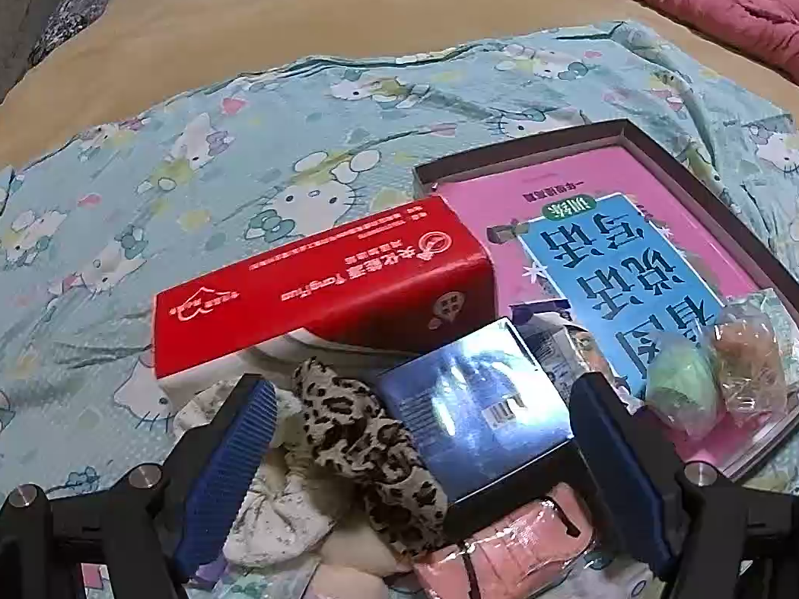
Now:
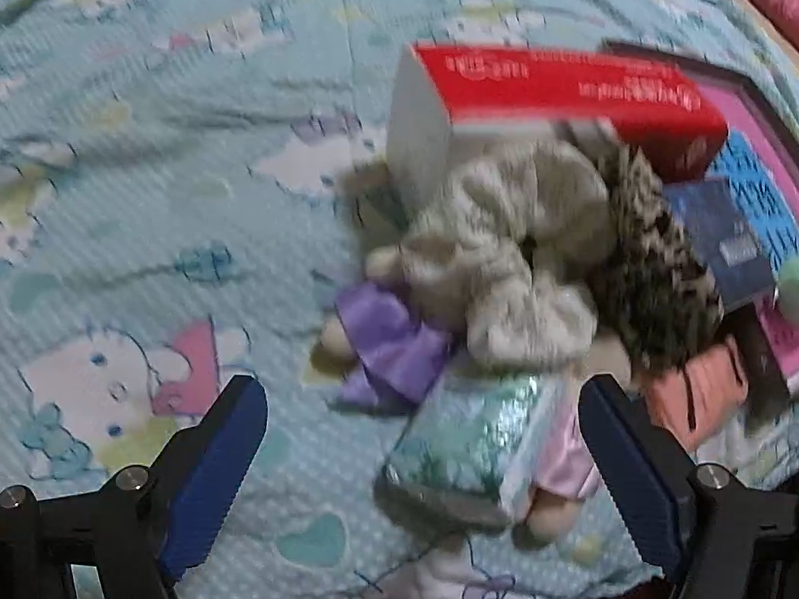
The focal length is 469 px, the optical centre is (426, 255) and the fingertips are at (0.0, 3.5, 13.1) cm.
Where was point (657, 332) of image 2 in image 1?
[399, 523]
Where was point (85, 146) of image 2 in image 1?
[11, 392]
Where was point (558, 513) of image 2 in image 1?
out of view
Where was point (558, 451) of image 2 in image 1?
out of view
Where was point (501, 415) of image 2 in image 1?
out of view
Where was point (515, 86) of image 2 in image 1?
[222, 315]
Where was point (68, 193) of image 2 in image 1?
[9, 426]
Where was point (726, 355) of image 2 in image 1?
[545, 512]
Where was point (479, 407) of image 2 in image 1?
[221, 597]
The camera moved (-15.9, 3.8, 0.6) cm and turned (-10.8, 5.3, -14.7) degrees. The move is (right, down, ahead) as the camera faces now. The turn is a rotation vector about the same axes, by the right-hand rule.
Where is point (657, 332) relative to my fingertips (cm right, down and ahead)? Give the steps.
Match in image 1: (399, 523)
Lens distortion: too large to triangulate
Depth by eye ≈ 19.5 cm
Right of the camera ≈ 10.6 cm
Down from the camera ≈ 3.6 cm
Offset = (right, down, depth) − fingertips = (10.6, 3.6, 19.5) − (0.0, 3.5, 13.1) = (10.6, 0.1, 6.4) cm
Between the fingers? no
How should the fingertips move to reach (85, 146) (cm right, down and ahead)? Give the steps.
Match in image 1: (11, 392)
Lens distortion: too large to triangulate
Depth by eye ≈ 22.0 cm
Right of the camera ≈ -20.4 cm
Down from the camera ≈ -6.5 cm
Offset = (right, down, depth) − fingertips = (-20.4, -6.5, 22.0) − (0.0, 3.5, 13.1) = (-20.4, -10.0, 8.9) cm
Between the fingers? no
